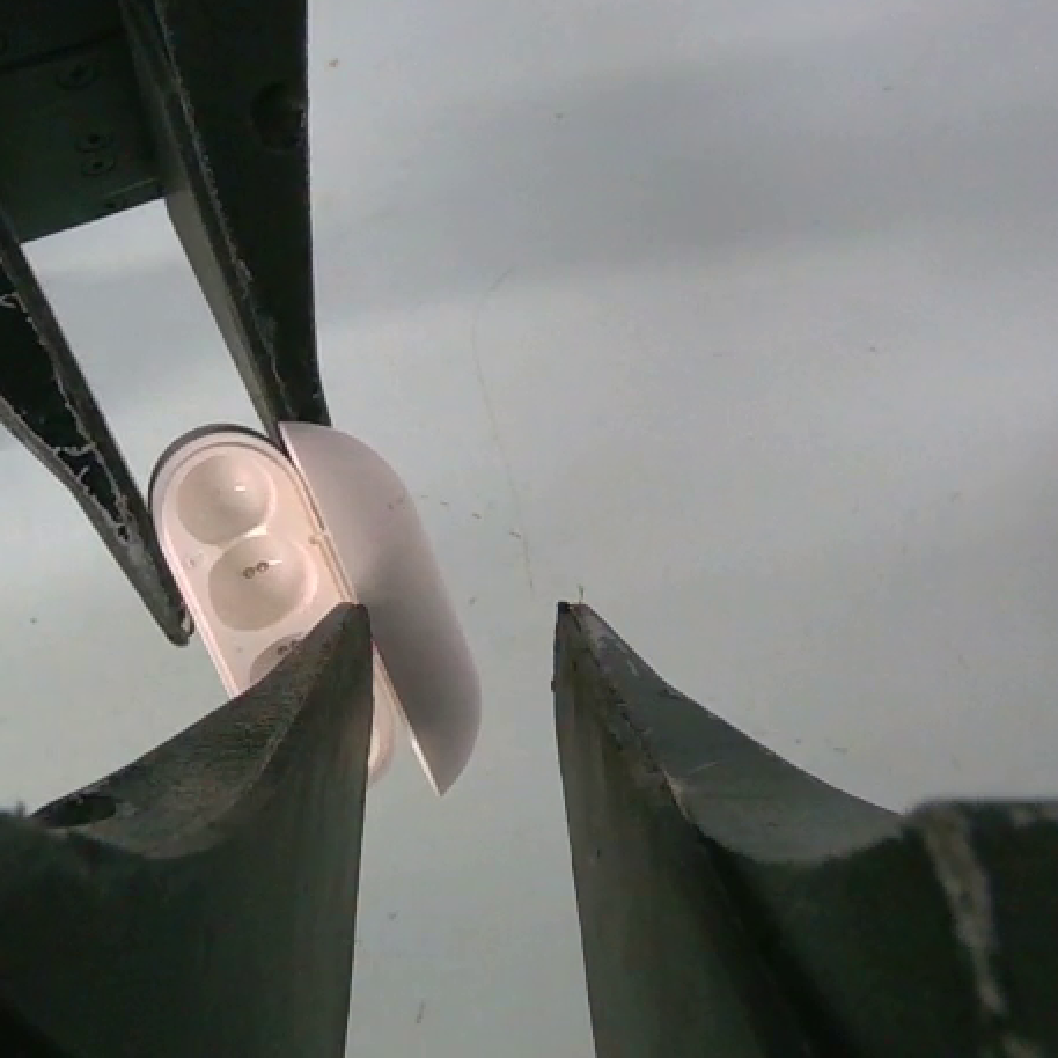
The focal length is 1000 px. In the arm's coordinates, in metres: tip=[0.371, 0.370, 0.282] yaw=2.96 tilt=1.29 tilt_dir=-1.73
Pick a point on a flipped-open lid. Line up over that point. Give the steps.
Flipped-open lid: at (392, 579)
Spot straight below the gripper: (463, 625)
Offset right in the image ≈ -0.010 m
Offset up in the image ≈ 0.004 m
Image right, in the arm's axes = (cos(yaw), sin(yaw)) = (cos(2.96), sin(2.96)) = (-0.984, 0.181)
Image up, in the arm's axes = (-sin(yaw), cos(yaw)) = (-0.181, -0.984)
Move = offset right * image right + offset up * image up = -0.010 * (-0.984, 0.181) + 0.004 * (-0.181, -0.984) = (0.009, -0.006) m
Goal = tip + move = (0.371, 0.370) + (0.009, -0.006) = (0.380, 0.364) m
Distance to move = sqrt(0.009^2 + (-0.006)^2) = 0.011 m
Lined up before moving (within 0.02 m)? 0.011 < 0.02, so yes
